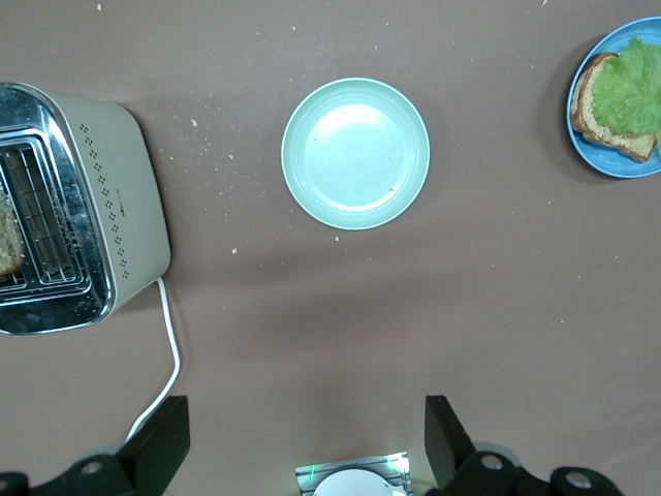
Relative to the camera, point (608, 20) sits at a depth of 52.0 centimeters.
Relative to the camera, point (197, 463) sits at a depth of 67.7 centimeters.
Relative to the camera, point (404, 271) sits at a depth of 59.7 centimeters.
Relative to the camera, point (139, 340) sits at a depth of 61.8 centimeters.
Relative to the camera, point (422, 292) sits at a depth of 60.6 centimeters.
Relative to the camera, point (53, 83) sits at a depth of 52.5 centimeters.
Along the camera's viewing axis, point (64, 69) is 52.1 centimeters out.
